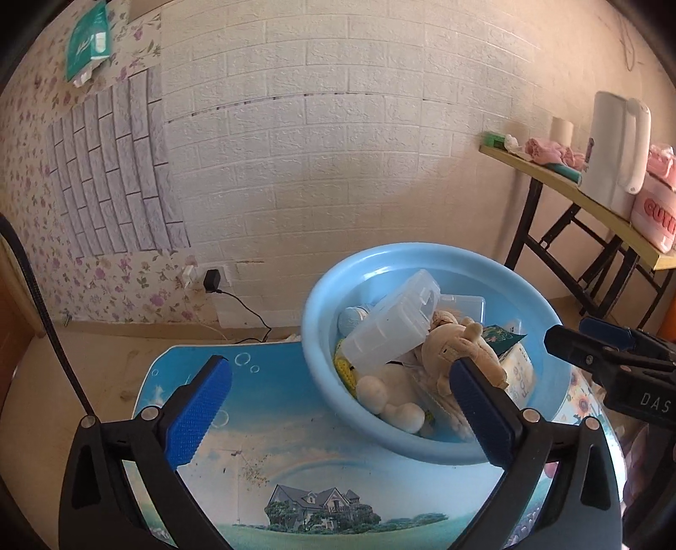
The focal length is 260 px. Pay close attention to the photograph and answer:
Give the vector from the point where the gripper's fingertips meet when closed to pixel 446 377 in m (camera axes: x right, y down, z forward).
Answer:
(0.070, 0.027, 0.022)

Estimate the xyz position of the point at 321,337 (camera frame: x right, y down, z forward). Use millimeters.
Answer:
(-14, 44, 204)

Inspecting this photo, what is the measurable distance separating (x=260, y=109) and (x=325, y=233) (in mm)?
397

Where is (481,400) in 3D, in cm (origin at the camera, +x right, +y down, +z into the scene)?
(5.1, 4.2, 7.6)

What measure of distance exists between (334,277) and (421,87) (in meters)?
0.59

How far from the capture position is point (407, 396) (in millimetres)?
176

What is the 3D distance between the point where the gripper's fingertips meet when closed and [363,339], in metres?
0.05

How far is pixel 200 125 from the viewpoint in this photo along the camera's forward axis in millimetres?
509

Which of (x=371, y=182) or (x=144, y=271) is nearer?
(x=371, y=182)

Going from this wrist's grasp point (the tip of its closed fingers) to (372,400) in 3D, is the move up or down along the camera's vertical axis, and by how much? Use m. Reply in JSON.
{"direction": "down", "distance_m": 0.041}

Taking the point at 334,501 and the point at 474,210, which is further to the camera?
the point at 474,210

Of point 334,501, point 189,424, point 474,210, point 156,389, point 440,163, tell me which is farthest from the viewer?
point 474,210

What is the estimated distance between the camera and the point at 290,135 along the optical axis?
56.4cm

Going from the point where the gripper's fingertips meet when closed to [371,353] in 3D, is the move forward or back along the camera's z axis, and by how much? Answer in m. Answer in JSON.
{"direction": "forward", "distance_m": 0.046}

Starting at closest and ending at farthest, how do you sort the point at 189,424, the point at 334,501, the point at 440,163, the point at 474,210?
1. the point at 189,424
2. the point at 334,501
3. the point at 440,163
4. the point at 474,210

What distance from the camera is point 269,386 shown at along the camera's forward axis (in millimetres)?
257

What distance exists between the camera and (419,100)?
52.0cm

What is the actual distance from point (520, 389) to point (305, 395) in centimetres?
20.3

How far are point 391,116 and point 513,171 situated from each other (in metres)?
0.44

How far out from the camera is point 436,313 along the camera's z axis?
202 mm

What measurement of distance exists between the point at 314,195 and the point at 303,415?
0.57 meters

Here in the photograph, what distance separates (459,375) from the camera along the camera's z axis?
0.318ft

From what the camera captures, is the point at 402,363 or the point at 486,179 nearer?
the point at 402,363

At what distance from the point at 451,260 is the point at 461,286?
3.5 centimetres

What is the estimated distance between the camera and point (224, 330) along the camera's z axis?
0.95 meters

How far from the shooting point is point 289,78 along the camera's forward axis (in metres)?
0.47

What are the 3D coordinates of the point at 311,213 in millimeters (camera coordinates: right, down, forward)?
(-80, -191, 702)
